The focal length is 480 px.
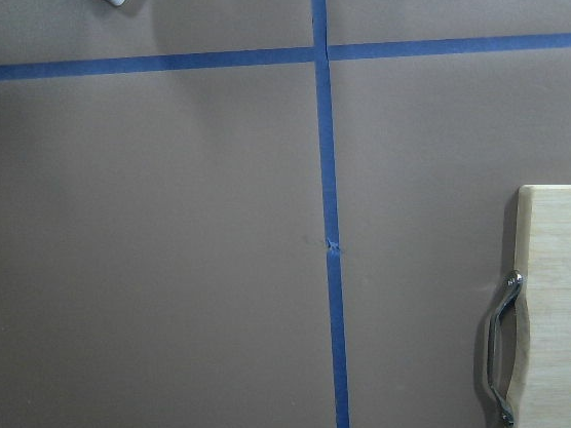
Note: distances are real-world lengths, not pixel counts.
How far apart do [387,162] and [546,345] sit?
0.580 feet

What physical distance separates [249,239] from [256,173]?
4.7 centimetres

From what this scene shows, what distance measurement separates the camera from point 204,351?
1.133 feet

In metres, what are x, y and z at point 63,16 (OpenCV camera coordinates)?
(-0.147, -0.130, 0.320)

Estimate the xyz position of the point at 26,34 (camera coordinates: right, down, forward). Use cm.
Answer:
(-17.1, -11.9, 32.0)

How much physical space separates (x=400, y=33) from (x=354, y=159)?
0.298 ft

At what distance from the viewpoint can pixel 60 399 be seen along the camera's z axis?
34.4 centimetres

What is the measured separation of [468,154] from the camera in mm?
340

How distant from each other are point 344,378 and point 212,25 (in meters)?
0.267

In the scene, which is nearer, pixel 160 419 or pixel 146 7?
pixel 146 7

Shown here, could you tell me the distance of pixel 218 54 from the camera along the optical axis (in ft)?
1.073

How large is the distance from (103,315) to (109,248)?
4.9 cm

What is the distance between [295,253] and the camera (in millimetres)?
341

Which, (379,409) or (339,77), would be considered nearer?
(339,77)

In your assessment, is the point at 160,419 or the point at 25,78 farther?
the point at 160,419

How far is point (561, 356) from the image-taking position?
343 millimetres

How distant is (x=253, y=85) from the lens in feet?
1.082

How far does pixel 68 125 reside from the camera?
0.327 meters

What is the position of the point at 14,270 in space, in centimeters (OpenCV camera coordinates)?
(-18.9, 4.0, 33.4)

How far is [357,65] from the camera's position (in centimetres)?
33.2

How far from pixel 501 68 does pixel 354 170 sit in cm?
12.5
